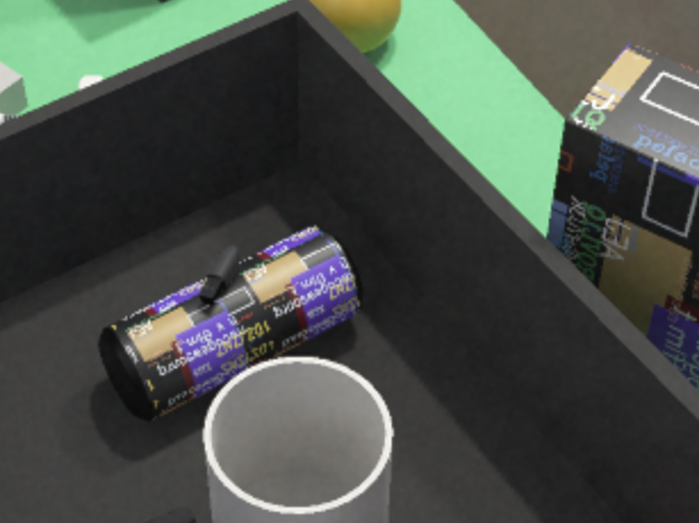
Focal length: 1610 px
> i need the depth for the can at (231, 330)
81.0 cm.
> Where along the depth axis is the mug at (299, 460), counting from the camera?
80.1 cm.
> i need the depth for the spot at (472, 465)
81.5 cm.
> Find which of the spot at (429, 292) and the spot at (581, 121) lies farther from the camera.
The spot at (429, 292).
> Is the spot at (513, 392) further away from the camera than the spot at (613, 324)? (Y/N)
Y.
> What distance is there between the mug at (299, 460) and the can at (231, 330)?
7.3 cm.
> Quick check: how far is the spot at (429, 292) from the spot at (513, 392)?
7.5 cm.
> What distance separates the spot at (488, 269) from the spot at (73, 335)?
23.0 cm.
